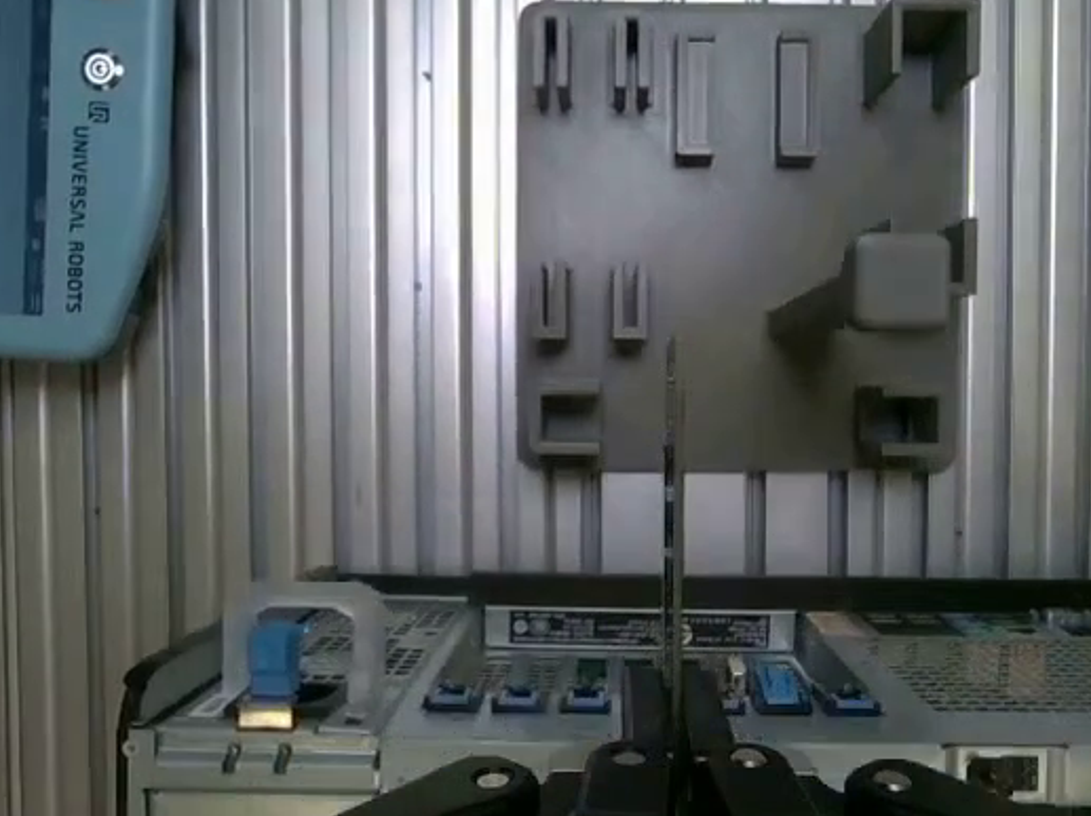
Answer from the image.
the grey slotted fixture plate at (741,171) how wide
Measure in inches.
7.8 in
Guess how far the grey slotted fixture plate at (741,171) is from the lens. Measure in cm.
38.4 cm
